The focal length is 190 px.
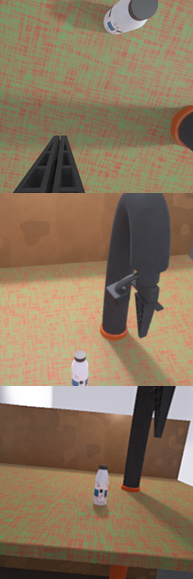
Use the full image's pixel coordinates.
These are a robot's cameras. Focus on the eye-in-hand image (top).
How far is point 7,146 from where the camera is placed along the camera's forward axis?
0.372 meters

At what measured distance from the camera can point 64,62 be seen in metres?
0.349

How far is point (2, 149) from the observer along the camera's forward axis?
37.2cm

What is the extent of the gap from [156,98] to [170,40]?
0.112 metres

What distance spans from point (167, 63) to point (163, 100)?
0.071 meters

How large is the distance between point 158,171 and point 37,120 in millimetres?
288

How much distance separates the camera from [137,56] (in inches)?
14.46

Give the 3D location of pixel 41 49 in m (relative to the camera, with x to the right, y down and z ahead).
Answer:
(-0.100, -0.086, 0.337)

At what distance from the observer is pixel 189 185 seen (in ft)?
1.503

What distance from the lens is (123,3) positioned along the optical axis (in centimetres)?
24.2

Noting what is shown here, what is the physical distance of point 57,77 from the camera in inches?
13.91

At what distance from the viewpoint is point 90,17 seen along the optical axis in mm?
337

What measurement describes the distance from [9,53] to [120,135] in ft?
0.888

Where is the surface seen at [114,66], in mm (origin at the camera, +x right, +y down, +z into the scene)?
(33, -56, 365)
